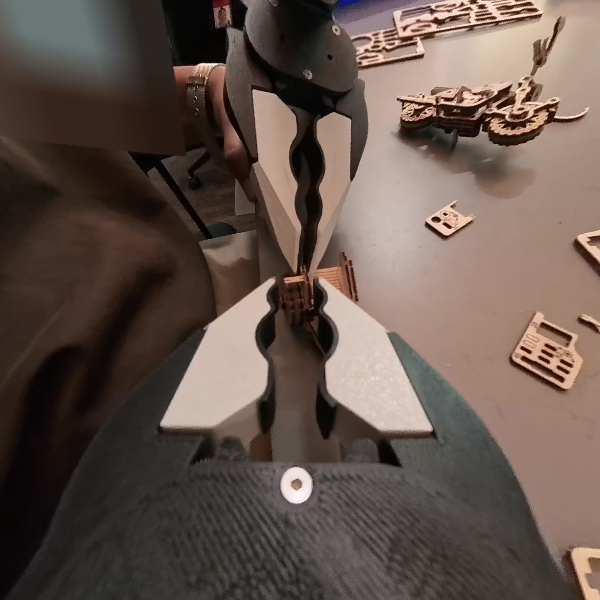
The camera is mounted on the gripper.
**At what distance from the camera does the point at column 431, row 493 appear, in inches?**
roughly 1.9 in

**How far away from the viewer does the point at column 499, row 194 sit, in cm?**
roughly 21.2 cm

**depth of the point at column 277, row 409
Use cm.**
roughly 16.3 cm

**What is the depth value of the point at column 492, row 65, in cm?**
roughly 29.6 cm

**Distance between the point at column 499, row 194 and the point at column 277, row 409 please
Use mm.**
roughly 235 mm

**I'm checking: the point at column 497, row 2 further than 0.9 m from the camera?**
no

